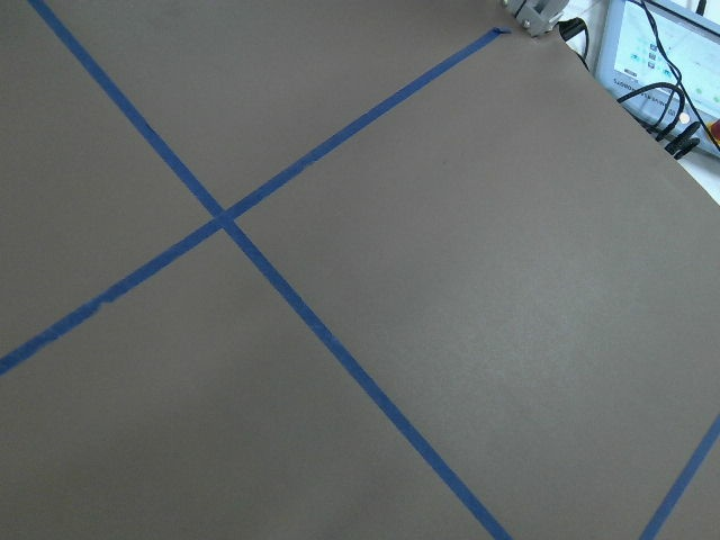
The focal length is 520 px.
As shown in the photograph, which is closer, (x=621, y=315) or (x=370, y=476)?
(x=370, y=476)

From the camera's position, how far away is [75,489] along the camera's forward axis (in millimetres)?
314

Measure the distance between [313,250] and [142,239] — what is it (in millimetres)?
124

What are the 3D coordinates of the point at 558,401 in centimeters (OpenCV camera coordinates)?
(15.6, 10.5, 41.2)

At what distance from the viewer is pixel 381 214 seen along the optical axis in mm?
429

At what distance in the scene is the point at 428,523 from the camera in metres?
0.357

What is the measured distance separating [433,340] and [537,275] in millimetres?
115

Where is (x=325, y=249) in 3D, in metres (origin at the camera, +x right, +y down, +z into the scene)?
(-0.028, -0.015, 0.407)

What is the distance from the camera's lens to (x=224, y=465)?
0.339 m

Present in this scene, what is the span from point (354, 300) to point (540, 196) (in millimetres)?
206

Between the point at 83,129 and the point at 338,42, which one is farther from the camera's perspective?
the point at 338,42

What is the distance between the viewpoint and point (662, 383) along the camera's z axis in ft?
1.443

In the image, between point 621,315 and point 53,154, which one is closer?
point 53,154

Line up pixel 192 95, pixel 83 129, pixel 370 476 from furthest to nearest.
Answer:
pixel 192 95, pixel 83 129, pixel 370 476

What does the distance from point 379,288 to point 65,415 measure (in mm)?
229

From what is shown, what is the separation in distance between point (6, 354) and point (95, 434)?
0.251ft

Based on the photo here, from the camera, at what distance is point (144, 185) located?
0.388 metres

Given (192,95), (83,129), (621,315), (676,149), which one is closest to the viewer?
(83,129)

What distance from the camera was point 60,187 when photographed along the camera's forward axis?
0.373 metres

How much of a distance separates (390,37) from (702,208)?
13.85 inches

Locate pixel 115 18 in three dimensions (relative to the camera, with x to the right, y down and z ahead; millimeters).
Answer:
(-204, -207, 429)

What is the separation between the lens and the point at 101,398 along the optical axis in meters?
0.334

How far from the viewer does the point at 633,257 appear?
47.7cm
